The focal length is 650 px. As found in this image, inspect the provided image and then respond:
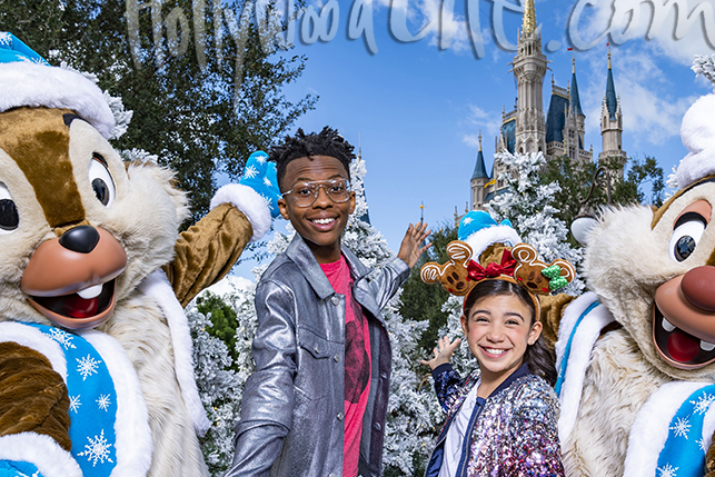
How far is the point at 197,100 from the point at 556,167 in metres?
12.8

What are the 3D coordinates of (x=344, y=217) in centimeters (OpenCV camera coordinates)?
(-5, -9, 271)

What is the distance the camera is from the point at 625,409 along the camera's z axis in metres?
2.43

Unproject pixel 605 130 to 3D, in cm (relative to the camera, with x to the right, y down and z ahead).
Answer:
(2374, -1029, 6151)

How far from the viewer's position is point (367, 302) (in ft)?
8.85

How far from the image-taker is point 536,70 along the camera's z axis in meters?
64.2

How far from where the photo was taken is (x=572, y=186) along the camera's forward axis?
1737 centimetres

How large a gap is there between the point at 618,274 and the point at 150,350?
1.88 meters

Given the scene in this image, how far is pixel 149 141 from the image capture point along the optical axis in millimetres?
7699

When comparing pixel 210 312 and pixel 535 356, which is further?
pixel 210 312

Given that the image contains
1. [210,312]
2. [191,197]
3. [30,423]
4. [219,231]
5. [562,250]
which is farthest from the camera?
[210,312]

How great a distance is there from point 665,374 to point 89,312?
2.25 m

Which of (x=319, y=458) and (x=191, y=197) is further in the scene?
(x=191, y=197)

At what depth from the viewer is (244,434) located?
2.20 metres

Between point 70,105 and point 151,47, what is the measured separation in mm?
5745

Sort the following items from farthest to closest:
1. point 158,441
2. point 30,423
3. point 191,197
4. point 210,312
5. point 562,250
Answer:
point 210,312
point 191,197
point 562,250
point 158,441
point 30,423

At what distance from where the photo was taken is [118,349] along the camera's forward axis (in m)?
2.52

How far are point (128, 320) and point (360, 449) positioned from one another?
1070 mm

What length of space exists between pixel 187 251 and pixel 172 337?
550 mm

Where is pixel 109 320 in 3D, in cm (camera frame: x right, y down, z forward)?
(-99, 33, 267)

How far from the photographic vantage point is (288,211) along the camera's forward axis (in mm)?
2687

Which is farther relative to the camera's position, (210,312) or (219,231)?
(210,312)

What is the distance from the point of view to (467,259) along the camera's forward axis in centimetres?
274
